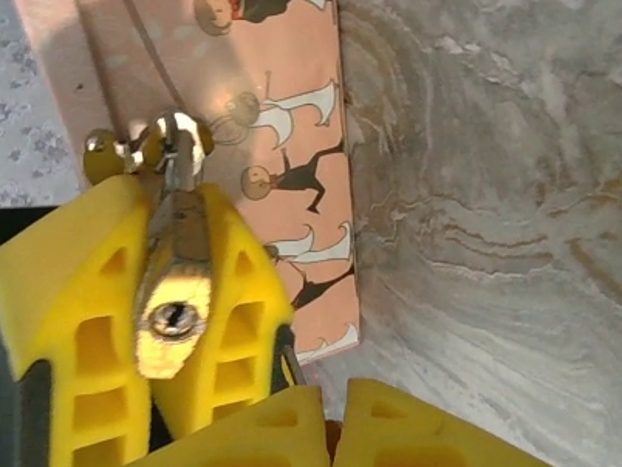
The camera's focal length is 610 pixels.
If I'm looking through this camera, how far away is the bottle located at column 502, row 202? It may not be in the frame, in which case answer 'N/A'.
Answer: N/A
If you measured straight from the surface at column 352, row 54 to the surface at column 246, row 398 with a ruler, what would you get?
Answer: 0.101 m
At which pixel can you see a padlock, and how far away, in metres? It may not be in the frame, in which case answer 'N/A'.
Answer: column 175, row 311, 0.120 m
